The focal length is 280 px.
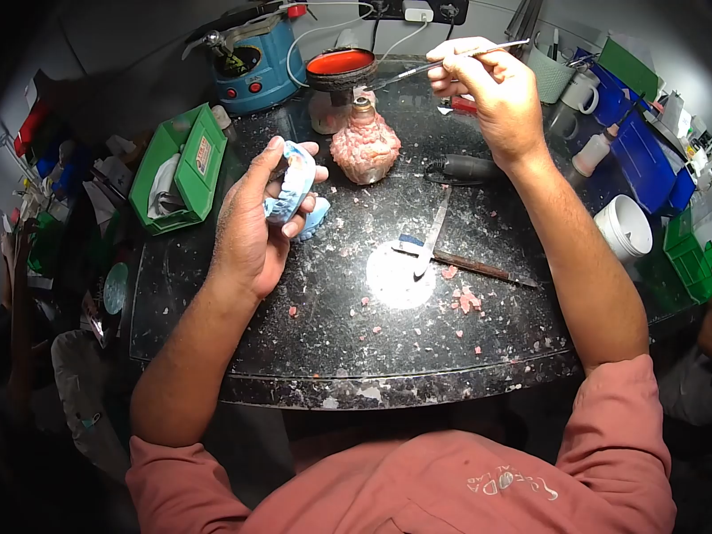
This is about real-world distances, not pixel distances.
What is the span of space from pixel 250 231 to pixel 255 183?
0.129 ft

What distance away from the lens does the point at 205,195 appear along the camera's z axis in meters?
0.33

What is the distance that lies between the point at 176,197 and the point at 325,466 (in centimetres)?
38.7

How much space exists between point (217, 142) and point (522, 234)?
0.46 m

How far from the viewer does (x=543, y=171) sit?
0.17 meters

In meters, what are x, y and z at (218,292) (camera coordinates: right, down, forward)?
(-0.113, 0.020, 0.203)

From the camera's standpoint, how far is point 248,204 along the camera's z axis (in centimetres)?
20.1

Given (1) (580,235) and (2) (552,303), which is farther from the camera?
(2) (552,303)

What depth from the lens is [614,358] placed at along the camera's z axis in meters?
0.17

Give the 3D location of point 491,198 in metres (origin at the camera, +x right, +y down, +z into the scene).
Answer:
(0.172, -0.090, 0.313)

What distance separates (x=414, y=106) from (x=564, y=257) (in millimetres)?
325

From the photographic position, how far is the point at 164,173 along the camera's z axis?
0.30 metres

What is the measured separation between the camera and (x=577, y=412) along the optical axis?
181 millimetres

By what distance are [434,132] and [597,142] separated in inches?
10.38

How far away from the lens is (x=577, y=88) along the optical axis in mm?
333

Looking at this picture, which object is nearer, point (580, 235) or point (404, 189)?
point (580, 235)

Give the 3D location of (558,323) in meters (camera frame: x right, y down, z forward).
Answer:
(0.237, 0.066, 0.253)

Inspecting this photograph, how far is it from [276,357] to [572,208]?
1.033 feet

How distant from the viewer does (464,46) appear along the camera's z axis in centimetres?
15.6

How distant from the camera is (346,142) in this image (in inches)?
10.90
